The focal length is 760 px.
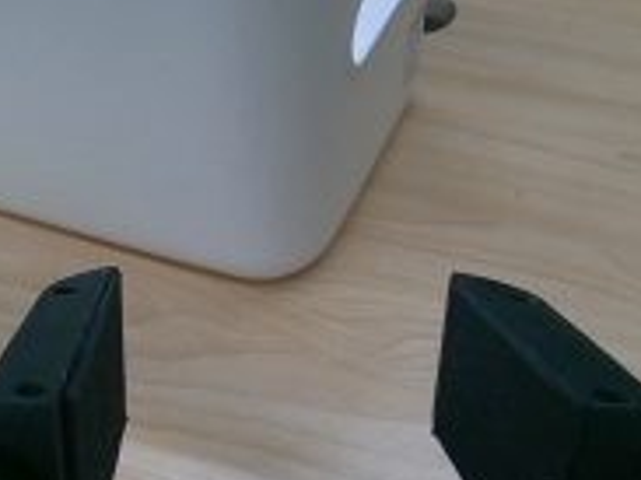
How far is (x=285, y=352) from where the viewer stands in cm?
30.1

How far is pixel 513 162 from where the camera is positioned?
1.213ft

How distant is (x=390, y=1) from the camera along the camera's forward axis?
1.096 ft

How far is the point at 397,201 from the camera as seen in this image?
35.5 centimetres

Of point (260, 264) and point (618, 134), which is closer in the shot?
point (260, 264)

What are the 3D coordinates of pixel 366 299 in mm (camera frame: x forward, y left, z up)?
(317, -18, -25)

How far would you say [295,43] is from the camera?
235 millimetres

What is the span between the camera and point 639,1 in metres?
0.455

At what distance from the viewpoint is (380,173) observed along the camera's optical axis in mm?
369

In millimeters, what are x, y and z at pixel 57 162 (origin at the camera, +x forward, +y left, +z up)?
(301, 106, 31)

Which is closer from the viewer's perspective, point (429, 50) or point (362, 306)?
point (362, 306)

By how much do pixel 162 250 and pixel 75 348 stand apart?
244 millimetres

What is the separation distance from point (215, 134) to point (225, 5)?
1.98 inches

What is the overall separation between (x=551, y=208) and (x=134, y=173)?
0.180 meters

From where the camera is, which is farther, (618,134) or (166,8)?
(618,134)

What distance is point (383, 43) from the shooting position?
0.996 feet

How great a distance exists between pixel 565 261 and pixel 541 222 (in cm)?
2.3
